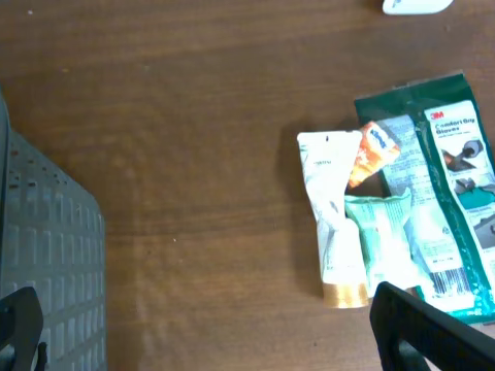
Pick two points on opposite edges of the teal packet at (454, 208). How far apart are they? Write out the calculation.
True size: about 30.4 cm
Endpoints: (412, 84), (492, 320)
Size in pixels = sqrt((492 - 412)^2 + (320 - 84)^2) = 249 px
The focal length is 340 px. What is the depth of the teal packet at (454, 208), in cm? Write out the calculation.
Distance = focal length * true size / size in pixels = 340 * 30.4 / 249 = 41.5 cm
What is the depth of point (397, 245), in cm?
39.2
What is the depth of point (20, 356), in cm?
8.5
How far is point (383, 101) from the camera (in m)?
0.450
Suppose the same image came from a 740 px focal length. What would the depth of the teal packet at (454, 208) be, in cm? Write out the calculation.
Distance = focal length * true size / size in pixels = 740 * 30.4 / 249 = 90.3 cm
